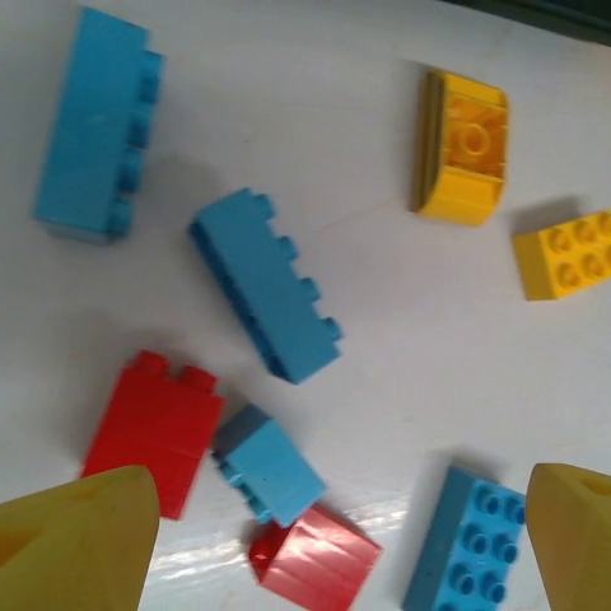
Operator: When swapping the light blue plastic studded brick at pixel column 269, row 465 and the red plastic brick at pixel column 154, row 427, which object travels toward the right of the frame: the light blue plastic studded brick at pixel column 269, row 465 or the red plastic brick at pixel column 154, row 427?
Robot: the red plastic brick
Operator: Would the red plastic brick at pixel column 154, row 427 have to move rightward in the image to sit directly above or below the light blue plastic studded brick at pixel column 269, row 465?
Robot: yes
